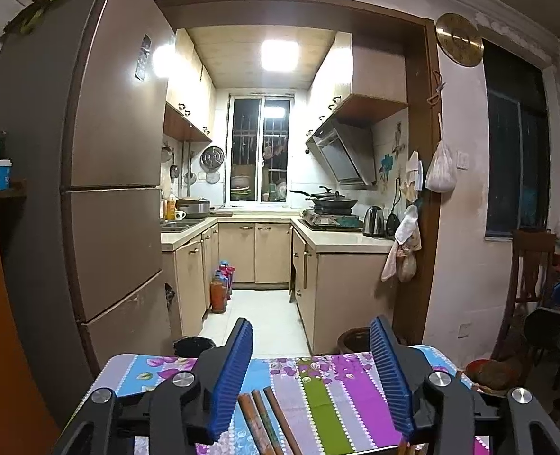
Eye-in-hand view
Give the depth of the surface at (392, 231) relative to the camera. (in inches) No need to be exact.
70 inches

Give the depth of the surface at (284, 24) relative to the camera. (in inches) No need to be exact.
55 inches

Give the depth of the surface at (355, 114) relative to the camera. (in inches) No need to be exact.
76 inches

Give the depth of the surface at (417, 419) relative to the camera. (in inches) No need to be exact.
2 inches

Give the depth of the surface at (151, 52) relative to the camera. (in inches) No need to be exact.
34 inches

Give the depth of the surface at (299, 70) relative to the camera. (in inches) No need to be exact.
106 inches

